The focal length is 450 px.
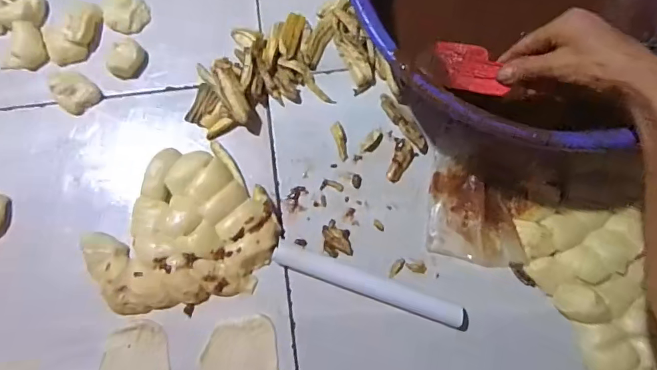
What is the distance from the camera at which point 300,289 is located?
0.513 m

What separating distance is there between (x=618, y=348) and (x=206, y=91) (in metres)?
0.549

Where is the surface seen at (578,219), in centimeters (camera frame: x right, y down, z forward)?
(28.3, 3.9, 51.1)

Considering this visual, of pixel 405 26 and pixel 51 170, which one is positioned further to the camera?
pixel 405 26

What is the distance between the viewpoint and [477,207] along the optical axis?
1.692ft

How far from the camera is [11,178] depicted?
0.541 metres

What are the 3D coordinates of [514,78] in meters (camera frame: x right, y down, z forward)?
(0.181, -0.104, 0.442)

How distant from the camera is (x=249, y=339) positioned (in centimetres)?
50.0

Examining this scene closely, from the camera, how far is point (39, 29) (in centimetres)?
56.9

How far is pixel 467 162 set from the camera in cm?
52.0

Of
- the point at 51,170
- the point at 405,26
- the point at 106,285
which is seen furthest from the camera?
the point at 405,26

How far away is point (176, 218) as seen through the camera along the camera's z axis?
0.506m

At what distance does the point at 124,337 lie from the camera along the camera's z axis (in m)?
0.493

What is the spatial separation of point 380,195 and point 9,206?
1.414ft

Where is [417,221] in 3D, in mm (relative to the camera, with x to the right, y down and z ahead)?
(104, 43, 525)

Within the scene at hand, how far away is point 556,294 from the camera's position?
0.499 metres

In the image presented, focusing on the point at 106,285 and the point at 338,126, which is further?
the point at 338,126

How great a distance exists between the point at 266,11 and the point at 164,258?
334 millimetres

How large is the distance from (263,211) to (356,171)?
12.0cm

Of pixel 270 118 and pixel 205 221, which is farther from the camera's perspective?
pixel 270 118

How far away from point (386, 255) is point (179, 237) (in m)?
0.232

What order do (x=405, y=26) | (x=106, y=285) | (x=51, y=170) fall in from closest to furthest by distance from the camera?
1. (x=106, y=285)
2. (x=51, y=170)
3. (x=405, y=26)

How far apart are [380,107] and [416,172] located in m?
0.093
